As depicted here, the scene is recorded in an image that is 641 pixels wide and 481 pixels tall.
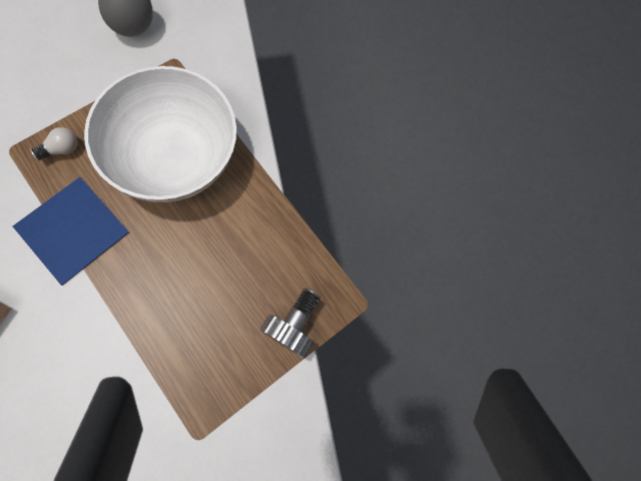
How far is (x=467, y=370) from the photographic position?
1091mm

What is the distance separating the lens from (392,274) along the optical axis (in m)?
1.127

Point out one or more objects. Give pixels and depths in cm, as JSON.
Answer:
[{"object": "tile", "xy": [70, 230], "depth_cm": 38.4}, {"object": "bowl", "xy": [160, 133], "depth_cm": 42.5}, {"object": "bolt", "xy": [292, 325], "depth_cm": 36.6}, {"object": "bulb", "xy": [56, 143], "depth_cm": 38.3}, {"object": "ball", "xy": [126, 16], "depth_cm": 41.4}]

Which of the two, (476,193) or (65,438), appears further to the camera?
(476,193)

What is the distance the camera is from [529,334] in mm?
1145

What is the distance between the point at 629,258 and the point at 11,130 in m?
1.490

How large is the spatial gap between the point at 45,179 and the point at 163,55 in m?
0.193

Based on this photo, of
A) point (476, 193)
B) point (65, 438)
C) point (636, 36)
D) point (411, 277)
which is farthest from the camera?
point (636, 36)

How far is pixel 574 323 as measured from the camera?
46.24 inches

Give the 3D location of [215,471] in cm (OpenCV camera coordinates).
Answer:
(-9.4, 20.6, 35.5)

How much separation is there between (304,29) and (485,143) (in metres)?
0.666

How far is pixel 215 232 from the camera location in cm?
41.1

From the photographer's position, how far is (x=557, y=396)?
3.649 ft

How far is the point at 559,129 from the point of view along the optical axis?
1.340m

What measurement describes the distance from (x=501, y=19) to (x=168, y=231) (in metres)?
1.468

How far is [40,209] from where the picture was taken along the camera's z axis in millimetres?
384

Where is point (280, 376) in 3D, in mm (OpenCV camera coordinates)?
(-39, 130, 385)
